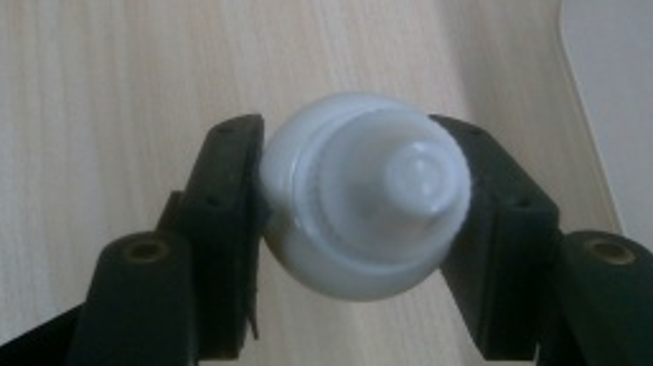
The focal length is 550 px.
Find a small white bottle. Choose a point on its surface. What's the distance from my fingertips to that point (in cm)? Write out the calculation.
Where the fingertips would meet: pixel (334, 154), depth ≈ 11.2 cm
Small white bottle: pixel (359, 196), depth ≈ 7.6 cm
Forward = object depth - fingertip depth = 7.6 - 11.2 = -3.6 cm
Right of the fingertips ≈ 0.1 cm
Down from the fingertips ≈ 0.4 cm
Total distance = √(forward² + right² + down²) = √((-3.6)² + 0.1² + 0.4²) = 3.6 cm
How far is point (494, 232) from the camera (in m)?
0.074
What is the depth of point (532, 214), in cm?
7.3
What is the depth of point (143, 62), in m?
0.167
